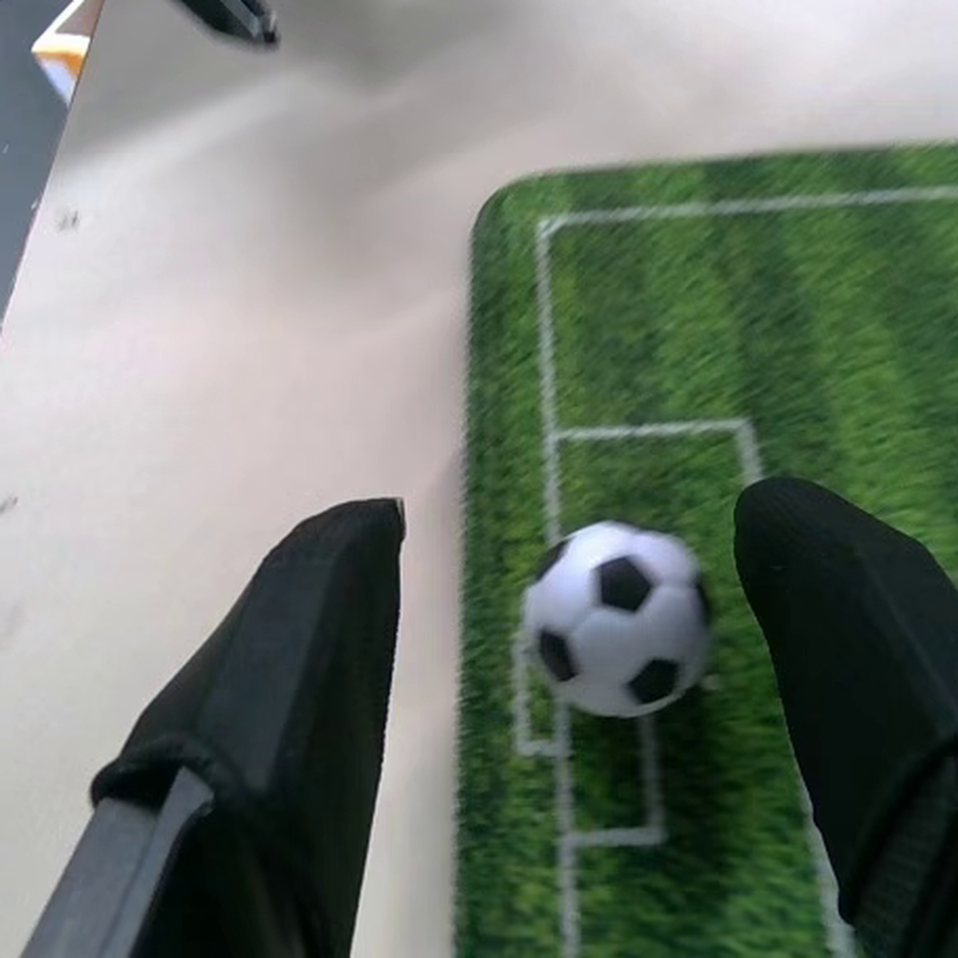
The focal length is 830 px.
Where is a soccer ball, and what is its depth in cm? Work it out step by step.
Pixel: (615, 600)
Opposite edges: (616, 523), (616, 715)
Size in the image = 715 − 523 = 192 px
Real size ≈ 2.2 cm
Distance from the camera = focal length × real size / size in the image = 830 × 2.2 / 192 = 9.5 cm
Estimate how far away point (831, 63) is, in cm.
17.0
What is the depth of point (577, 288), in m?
0.14
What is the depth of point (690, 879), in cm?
9.2
